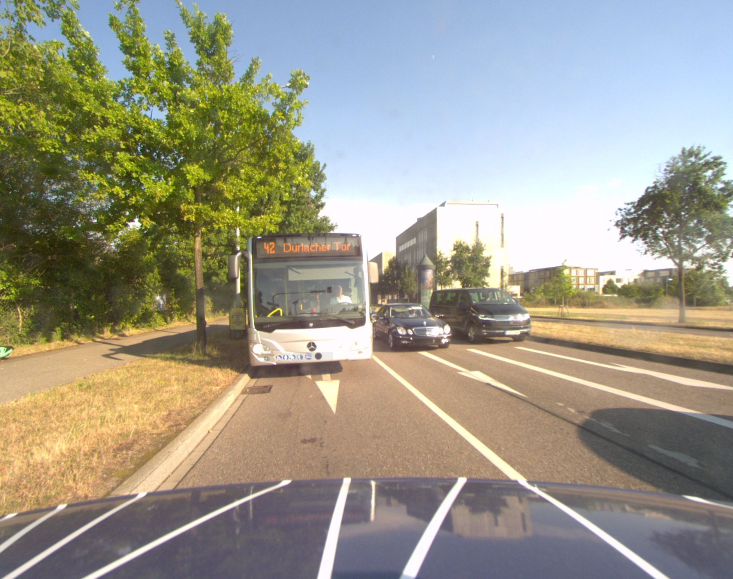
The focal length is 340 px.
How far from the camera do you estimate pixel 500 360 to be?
28.6 feet

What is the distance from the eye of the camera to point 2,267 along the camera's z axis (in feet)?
27.8

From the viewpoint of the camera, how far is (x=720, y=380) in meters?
6.39

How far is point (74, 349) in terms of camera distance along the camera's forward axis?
32.4 feet

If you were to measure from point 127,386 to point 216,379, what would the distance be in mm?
1553

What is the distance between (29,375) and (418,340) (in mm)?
9282

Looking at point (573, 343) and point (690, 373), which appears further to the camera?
point (573, 343)

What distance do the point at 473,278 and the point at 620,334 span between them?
35.7m

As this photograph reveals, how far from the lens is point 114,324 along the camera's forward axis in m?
13.5

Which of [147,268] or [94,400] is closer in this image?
[94,400]

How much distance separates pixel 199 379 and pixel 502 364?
6.75 metres

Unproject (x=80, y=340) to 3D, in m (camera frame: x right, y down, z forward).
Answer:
(-9.75, 1.76, 10.90)

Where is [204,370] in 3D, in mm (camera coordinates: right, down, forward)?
(-3709, 1835, 7410)

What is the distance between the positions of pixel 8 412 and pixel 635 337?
1562 cm

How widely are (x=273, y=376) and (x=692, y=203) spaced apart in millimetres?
25621

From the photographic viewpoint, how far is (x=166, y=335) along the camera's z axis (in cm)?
1450

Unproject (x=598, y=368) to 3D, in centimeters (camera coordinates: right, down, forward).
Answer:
(493, 173, 753)

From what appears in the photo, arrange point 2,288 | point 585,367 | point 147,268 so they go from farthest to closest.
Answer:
point 147,268 → point 2,288 → point 585,367

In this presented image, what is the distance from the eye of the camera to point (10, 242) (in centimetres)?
861

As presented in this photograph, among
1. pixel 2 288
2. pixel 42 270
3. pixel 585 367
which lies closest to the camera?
pixel 585 367

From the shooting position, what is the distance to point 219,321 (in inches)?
1006

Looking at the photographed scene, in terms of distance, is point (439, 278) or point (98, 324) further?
point (439, 278)

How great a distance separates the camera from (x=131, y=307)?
45.8 ft
